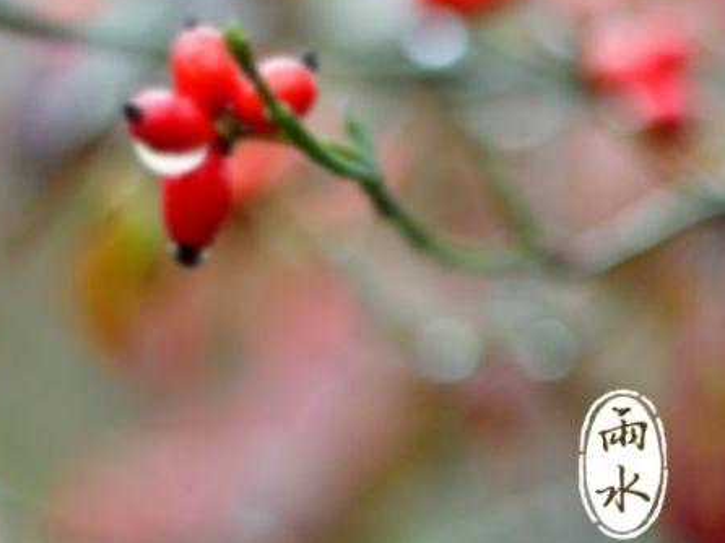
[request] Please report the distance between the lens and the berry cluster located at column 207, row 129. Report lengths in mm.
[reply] 262 mm
